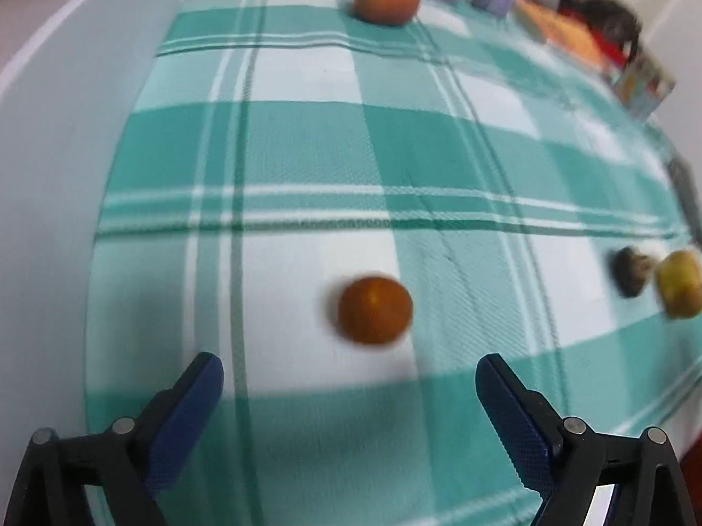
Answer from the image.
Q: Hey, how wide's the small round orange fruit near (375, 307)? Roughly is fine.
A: Width-wise, the small round orange fruit near (375, 307) comes in at 30 mm.
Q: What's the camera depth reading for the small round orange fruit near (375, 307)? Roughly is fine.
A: The camera depth at the small round orange fruit near (375, 307) is 127 mm.
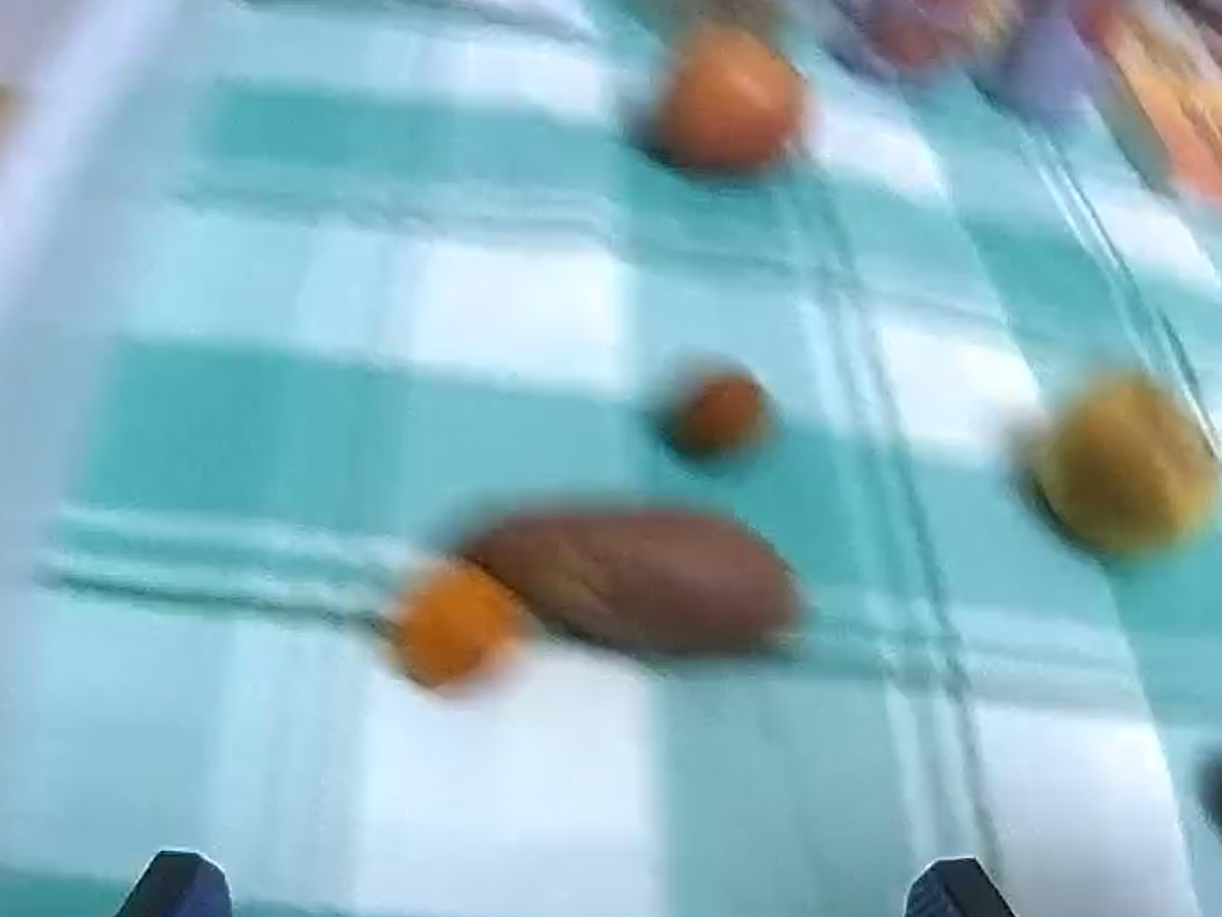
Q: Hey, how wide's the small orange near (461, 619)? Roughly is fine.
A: Width-wise, the small orange near (461, 619) comes in at 32 mm.
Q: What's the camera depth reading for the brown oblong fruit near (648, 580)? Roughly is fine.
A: The camera depth at the brown oblong fruit near (648, 580) is 271 mm.
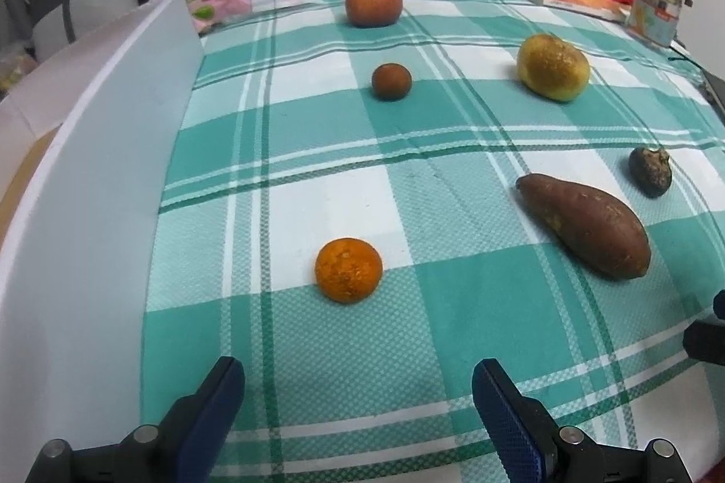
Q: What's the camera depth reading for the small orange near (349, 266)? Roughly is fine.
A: The camera depth at the small orange near (349, 266) is 161 mm.
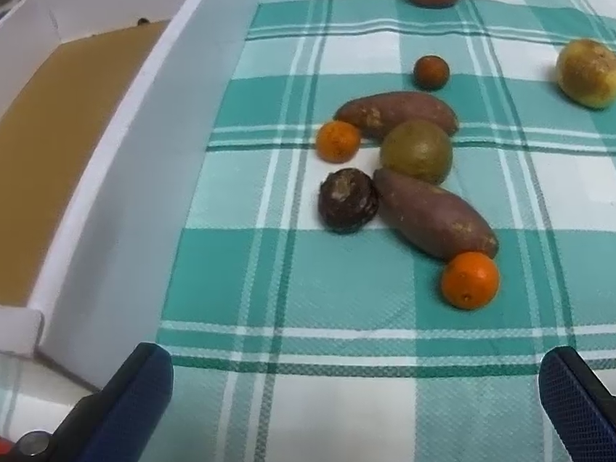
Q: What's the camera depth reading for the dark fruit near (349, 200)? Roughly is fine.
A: The camera depth at the dark fruit near (349, 200) is 280 mm.
